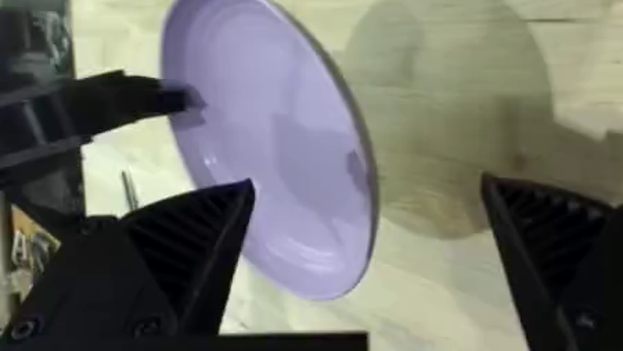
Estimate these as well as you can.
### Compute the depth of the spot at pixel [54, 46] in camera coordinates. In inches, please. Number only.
80.4

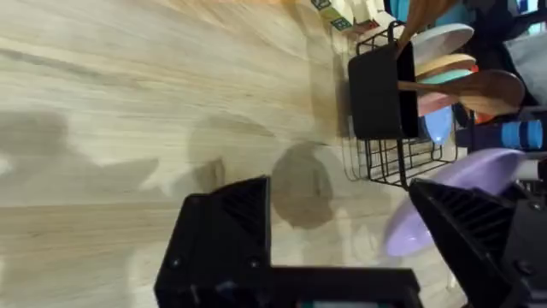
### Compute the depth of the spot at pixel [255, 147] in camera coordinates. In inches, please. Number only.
17.6

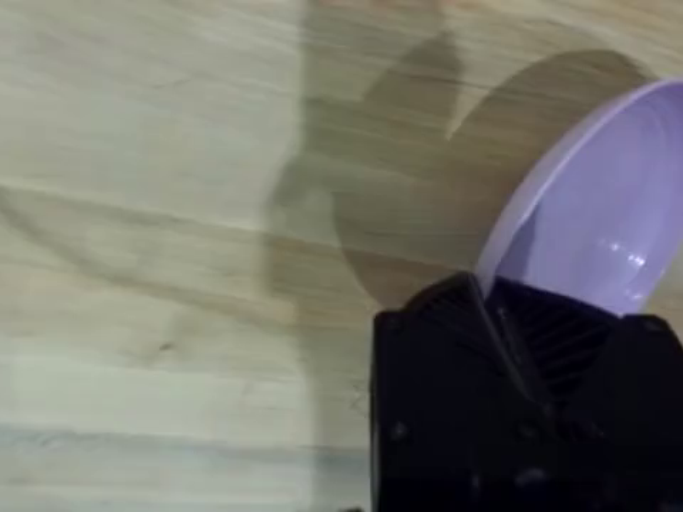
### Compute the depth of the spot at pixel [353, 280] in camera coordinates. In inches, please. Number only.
11.2

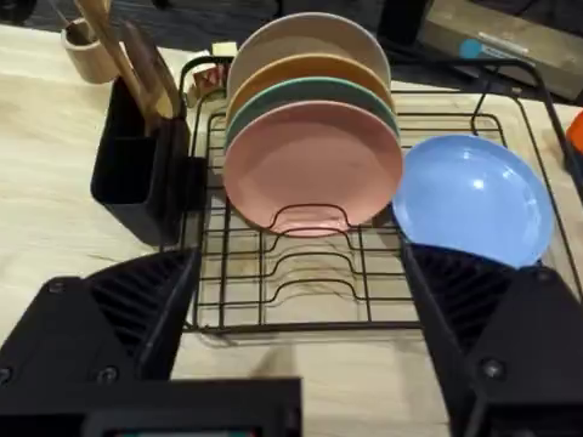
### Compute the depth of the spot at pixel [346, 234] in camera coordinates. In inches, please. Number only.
19.6

